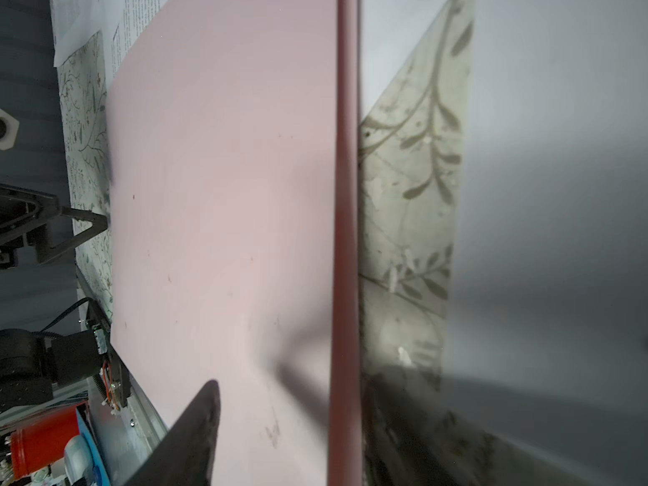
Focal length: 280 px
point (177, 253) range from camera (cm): 16.6
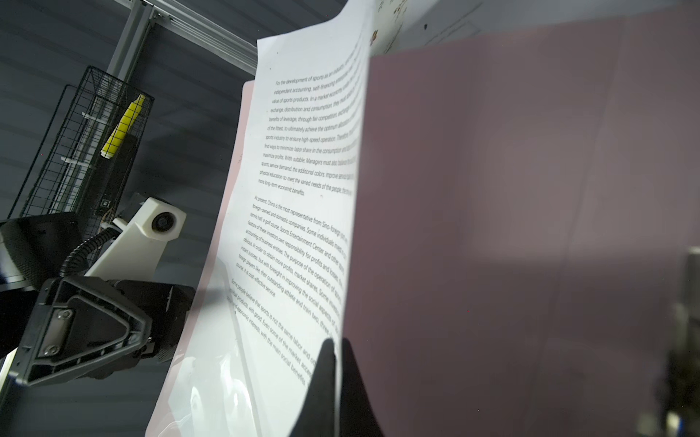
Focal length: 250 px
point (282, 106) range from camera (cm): 16.1
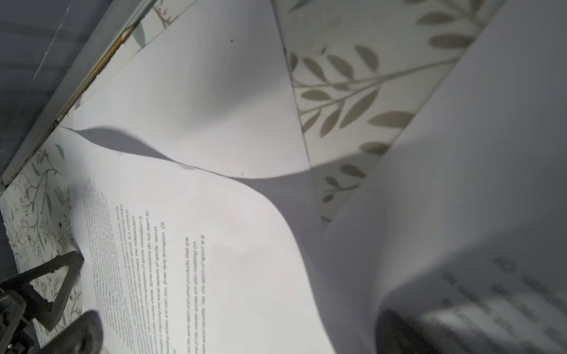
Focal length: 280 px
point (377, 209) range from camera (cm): 9.5
